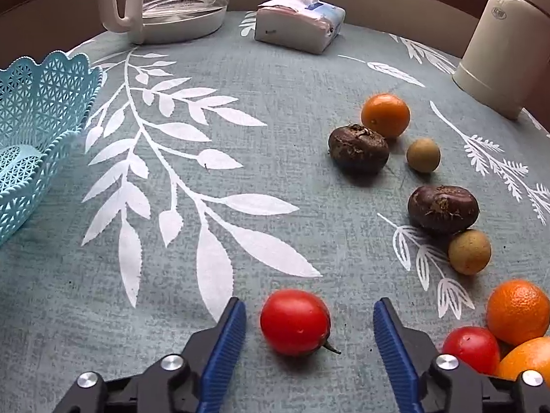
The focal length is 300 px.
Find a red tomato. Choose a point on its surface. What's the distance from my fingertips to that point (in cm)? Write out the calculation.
Where the fingertips would meet: at (307, 308), depth ≈ 13.1 cm
Red tomato: at (294, 321), depth ≈ 10.5 cm
Ahead = object depth - fingertip depth = 10.5 - 13.1 = -2.6 cm
Right of the fingertips ≈ -0.5 cm
Down from the fingertips ≈ -0.2 cm
Straight-line distance = sqrt(ahead^2 + right^2 + down^2) = sqrt((-2.6)^2 + (-0.5)^2 + (-0.2)^2) = 2.7 cm
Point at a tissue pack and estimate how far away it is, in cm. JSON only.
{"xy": [301, 20], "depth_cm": 29.5}
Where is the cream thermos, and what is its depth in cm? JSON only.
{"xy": [512, 41], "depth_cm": 27.8}
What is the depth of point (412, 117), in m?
0.259
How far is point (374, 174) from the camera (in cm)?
19.9
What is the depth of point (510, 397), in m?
0.061
